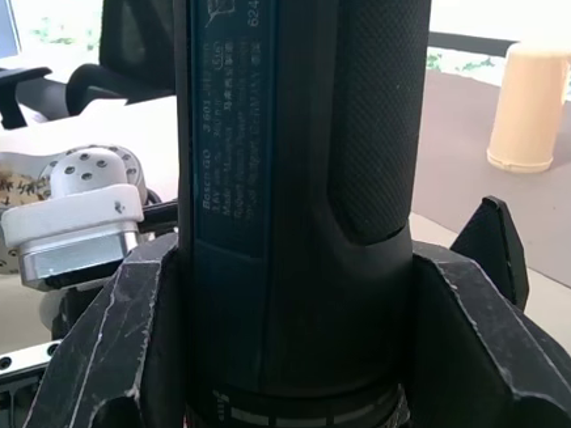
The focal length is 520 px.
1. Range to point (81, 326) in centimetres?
6.4 cm
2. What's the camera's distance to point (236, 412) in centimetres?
7.8 cm
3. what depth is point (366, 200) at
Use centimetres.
6.8 cm
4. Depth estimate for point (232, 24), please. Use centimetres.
6.2 cm
